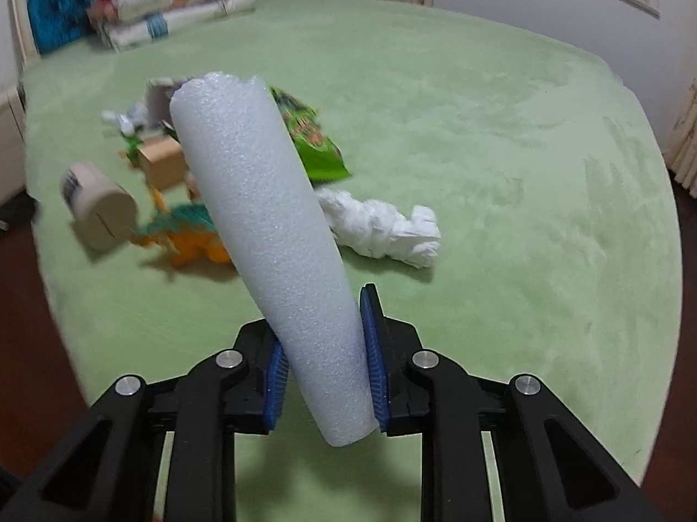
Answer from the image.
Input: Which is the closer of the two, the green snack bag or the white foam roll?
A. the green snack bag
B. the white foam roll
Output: B
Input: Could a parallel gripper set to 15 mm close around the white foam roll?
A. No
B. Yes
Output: A
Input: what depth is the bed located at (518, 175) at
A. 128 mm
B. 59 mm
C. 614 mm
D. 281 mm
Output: D
